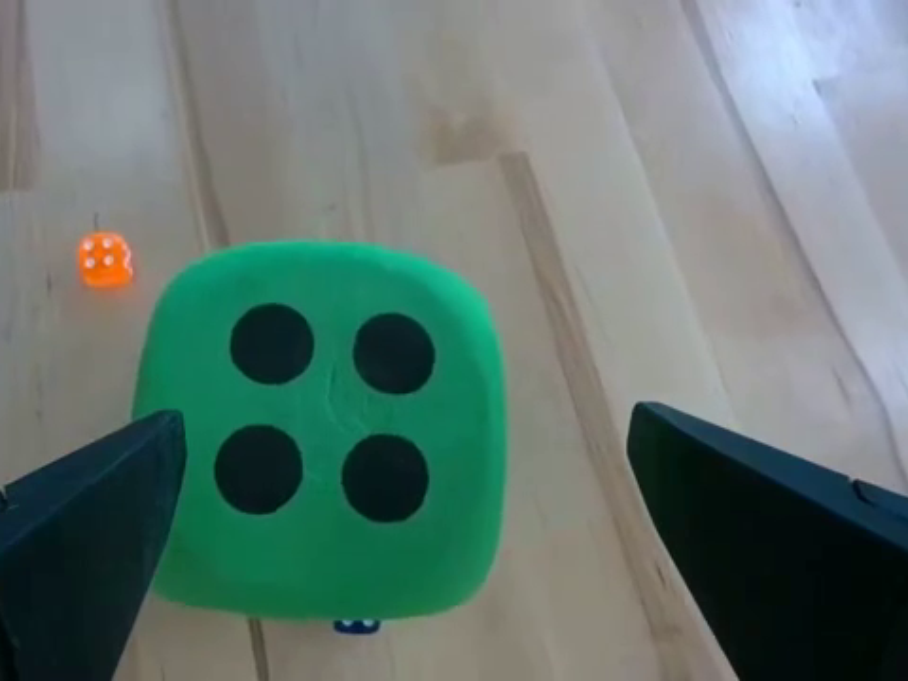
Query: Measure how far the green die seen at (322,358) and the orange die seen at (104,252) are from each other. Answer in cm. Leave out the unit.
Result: 10.7
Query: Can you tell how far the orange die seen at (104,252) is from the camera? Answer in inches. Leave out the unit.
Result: 7.8
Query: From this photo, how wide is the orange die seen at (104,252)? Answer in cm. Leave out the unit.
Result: 1.6
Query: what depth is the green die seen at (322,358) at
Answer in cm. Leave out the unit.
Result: 12.8
